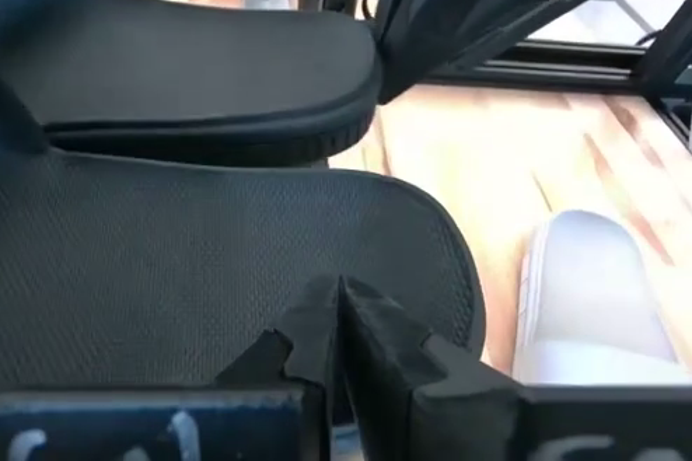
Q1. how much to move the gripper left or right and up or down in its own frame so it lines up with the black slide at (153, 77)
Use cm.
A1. left by 5.9cm, up by 4.6cm

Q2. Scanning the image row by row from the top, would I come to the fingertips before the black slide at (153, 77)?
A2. no

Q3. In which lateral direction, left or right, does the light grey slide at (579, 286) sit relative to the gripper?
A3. right

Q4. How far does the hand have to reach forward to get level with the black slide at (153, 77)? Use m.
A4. 0.066m

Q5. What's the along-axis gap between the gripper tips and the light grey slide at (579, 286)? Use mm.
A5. 197mm

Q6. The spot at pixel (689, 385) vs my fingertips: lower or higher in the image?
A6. lower

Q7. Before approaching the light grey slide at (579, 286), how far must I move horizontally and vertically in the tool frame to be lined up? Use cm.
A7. right by 19.8cm, down by 10.8cm

